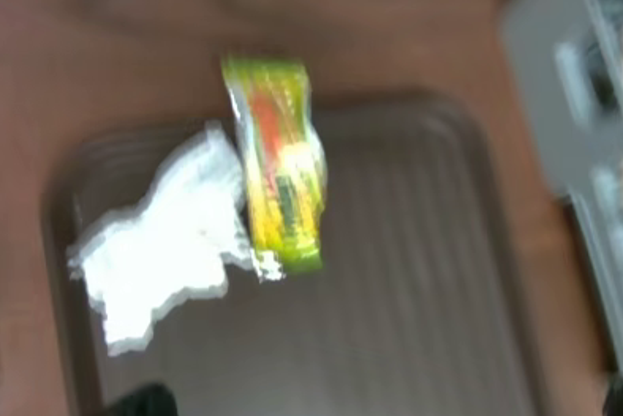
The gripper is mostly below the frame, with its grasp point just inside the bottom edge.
What forward distance along the approach axis separates the fingertips from the yellow-green snack wrapper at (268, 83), in inches? -> about 10.4 in
Distance between end-effector fingertips and the white tissue, in inches? -> about 9.7 in
Which way should I jog the tool to line it up with the yellow-green snack wrapper, left or right? -> left
vertical distance from gripper axis to the yellow-green snack wrapper (gripper frame), in inches? -> up 0.4 in
